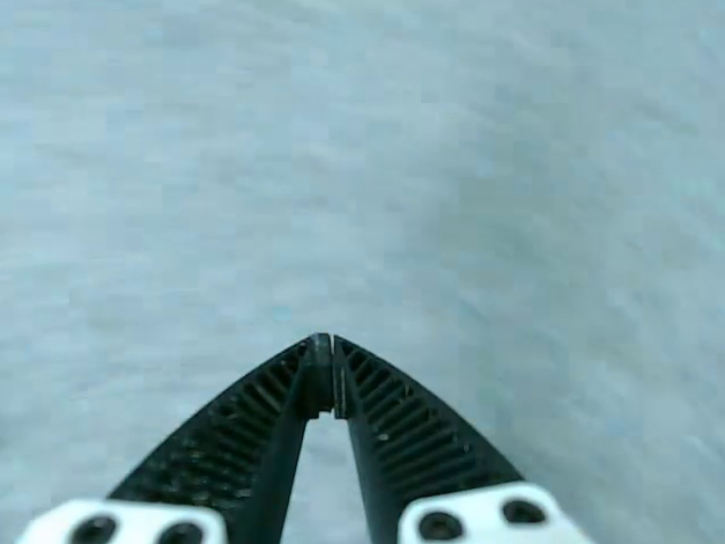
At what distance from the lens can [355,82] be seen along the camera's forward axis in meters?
0.28

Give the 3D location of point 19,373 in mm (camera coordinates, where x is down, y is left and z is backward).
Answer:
(47, 161, -245)

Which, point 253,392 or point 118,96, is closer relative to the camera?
point 253,392

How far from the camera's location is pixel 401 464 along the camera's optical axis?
88 millimetres

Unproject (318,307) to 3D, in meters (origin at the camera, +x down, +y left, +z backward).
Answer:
(0.017, 0.021, -0.257)

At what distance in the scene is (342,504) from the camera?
9.55 inches

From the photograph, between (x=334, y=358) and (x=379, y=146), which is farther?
(x=379, y=146)

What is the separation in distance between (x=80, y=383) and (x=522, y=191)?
0.23 metres

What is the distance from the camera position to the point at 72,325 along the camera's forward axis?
0.820ft

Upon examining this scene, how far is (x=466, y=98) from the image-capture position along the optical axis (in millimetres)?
277

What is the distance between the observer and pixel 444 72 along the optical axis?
10.96 inches

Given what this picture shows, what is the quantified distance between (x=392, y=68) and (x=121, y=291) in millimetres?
178

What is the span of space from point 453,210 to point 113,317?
0.17m

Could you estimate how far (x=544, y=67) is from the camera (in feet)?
0.92

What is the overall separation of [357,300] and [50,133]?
0.18 meters

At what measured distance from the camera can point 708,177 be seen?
0.909 feet

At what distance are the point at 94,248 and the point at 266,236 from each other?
3.31 inches

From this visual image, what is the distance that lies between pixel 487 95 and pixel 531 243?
0.268 ft

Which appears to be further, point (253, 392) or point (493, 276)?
point (493, 276)

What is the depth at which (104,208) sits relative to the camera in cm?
25.9

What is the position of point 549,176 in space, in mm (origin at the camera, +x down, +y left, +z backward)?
(-49, -96, -272)
